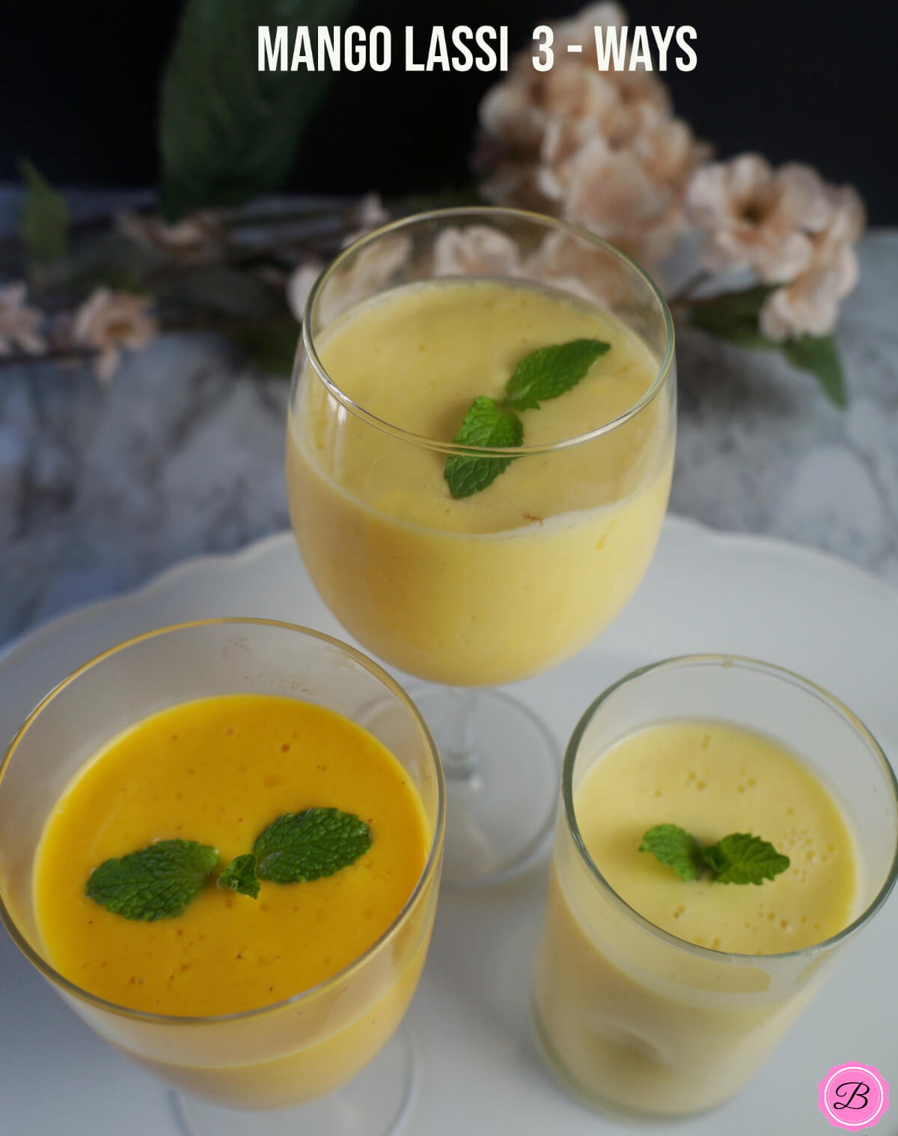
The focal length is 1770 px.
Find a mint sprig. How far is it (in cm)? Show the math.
Location: (197, 862)
Endpoints: (87, 894), (369, 833)
Apparent size = sqrt((369 - 87)^2 + (894 - 833)^2) = 289 px
Actual size ≈ 4.8 cm
Distance from the camera = focal length * actual size / apparent size = 1770 * 4.8 / 289 = 29.4 cm
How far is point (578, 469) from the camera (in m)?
0.311
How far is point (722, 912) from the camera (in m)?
0.309
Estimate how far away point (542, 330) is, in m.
0.349
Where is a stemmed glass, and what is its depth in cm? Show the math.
Location: (478, 558)
Endpoints: (478, 208), (483, 881)
Apparent size = sqrt((483 - 478)^2 + (881 - 208)^2) = 673 px
Actual size ≈ 12.6 cm
Distance from the camera = focal length * actual size / apparent size = 1770 * 12.6 / 673 = 33.1 cm
